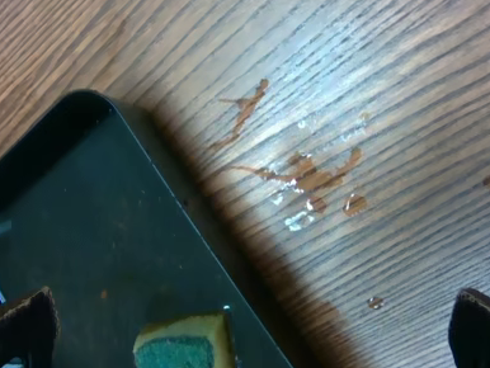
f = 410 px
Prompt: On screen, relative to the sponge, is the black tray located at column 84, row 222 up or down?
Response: Up.

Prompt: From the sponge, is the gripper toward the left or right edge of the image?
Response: Right.

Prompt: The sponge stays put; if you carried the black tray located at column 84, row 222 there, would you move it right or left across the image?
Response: Right.

